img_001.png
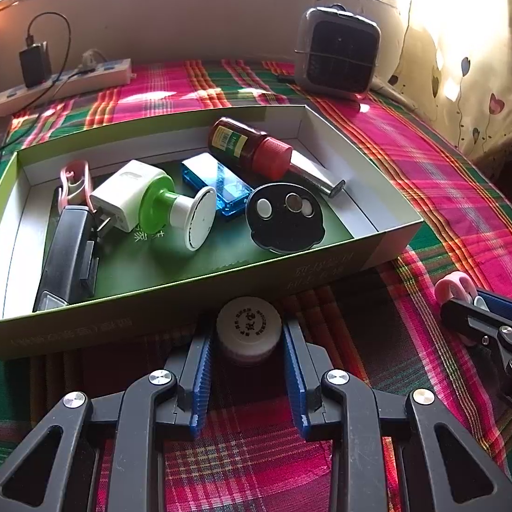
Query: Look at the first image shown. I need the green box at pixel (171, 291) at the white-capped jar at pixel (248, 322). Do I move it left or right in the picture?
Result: right
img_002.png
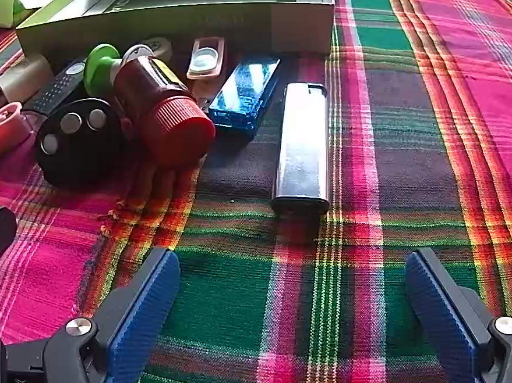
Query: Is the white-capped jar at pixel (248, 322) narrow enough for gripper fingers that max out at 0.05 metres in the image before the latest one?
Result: yes
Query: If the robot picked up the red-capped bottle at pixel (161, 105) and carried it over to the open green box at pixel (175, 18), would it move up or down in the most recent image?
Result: up
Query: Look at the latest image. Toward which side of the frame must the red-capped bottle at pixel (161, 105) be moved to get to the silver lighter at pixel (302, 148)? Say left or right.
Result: right
